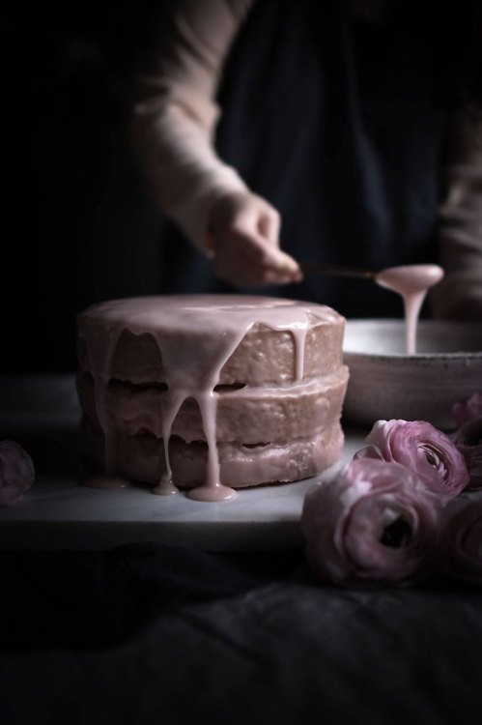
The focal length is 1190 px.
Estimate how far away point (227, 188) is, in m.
1.042
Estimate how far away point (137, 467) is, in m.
0.718
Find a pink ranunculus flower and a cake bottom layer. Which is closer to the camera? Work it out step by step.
Pink ranunculus flower: pixel (370, 524), depth ≈ 59.4 cm
Cake bottom layer: pixel (229, 453), depth ≈ 70.7 cm
Comparison: 59.4 < 70.7
Closer: pink ranunculus flower
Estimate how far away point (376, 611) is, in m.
0.583
